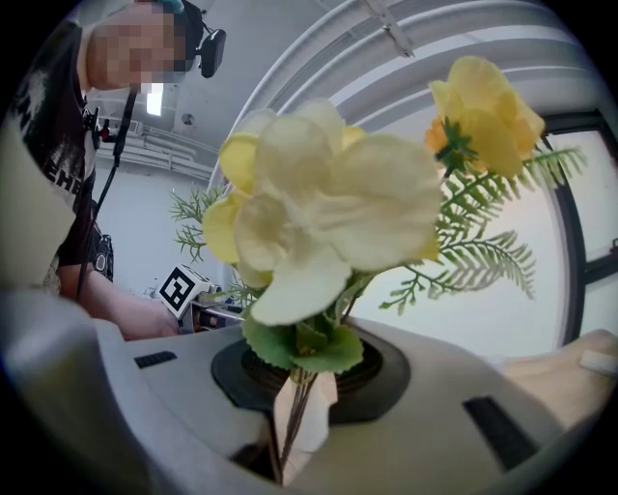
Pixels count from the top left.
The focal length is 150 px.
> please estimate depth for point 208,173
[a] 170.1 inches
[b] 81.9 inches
[b]
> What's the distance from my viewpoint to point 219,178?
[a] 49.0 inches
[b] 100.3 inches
[a]
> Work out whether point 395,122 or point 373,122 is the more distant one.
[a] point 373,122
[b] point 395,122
[a]
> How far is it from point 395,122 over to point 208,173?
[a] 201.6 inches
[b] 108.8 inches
[b]
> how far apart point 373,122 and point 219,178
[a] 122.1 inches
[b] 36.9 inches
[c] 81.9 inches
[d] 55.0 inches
[d]
